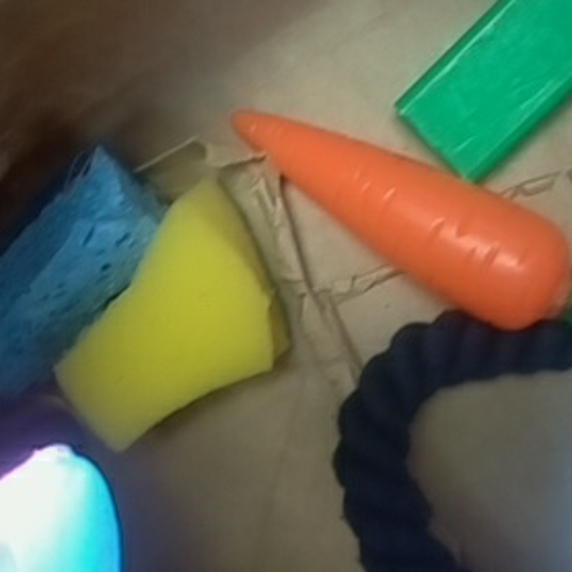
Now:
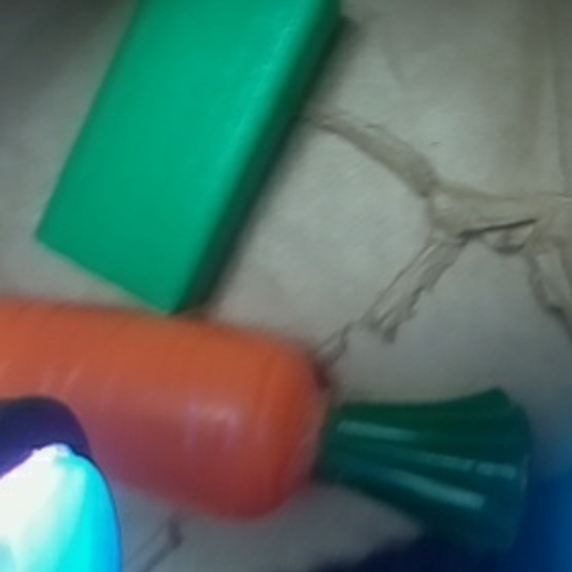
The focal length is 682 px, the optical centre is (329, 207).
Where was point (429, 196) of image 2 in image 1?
out of view
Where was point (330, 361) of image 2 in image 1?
[538, 191]
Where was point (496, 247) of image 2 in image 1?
out of view
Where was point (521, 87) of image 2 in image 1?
out of view
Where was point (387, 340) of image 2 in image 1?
out of view
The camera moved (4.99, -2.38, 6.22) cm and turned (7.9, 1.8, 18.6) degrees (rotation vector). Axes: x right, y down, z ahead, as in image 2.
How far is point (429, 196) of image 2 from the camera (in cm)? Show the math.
In image 1: out of view, so can't triangulate
Estimated depth ≈ 12.3 cm
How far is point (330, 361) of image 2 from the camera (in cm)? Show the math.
In image 1: (538, 191)
Lens distortion: small
With the camera's turn undone = (538, 191) rotated by (-7.9, -1.8, -18.6) degrees = (514, 221)
Parallax in x = 514 − 330 = 184 px
Pixels from centre = 514 − 329 = 185 px
Depth = (focal length × move right − pixels from centre × move ahead) / parallax = (682 × 4.99 − 185 × 6.22) / 184 = (3403.18 − 1150.7) / 184 = 2252.48 / 184 = 12.2 cm
